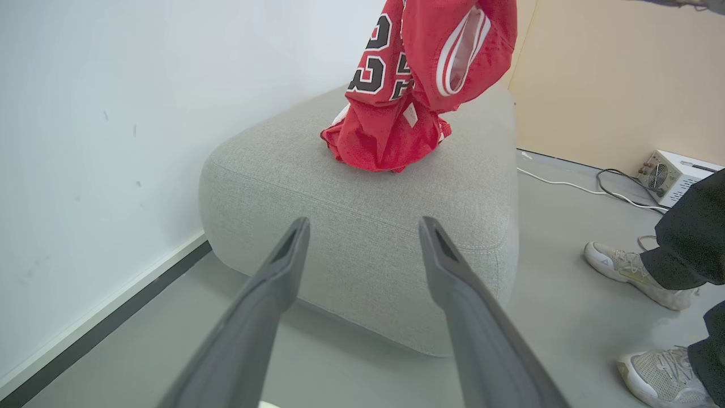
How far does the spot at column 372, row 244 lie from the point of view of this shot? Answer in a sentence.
The image puts the spot at column 372, row 244 at a depth of 38.5 cm.
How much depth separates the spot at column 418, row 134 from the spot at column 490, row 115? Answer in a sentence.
Relative to the spot at column 418, row 134, the spot at column 490, row 115 is further back by 29.0 cm.
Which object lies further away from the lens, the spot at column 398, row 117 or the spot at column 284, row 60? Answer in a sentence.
Between the spot at column 398, row 117 and the spot at column 284, row 60, the object deeper in the scene is the spot at column 284, row 60.
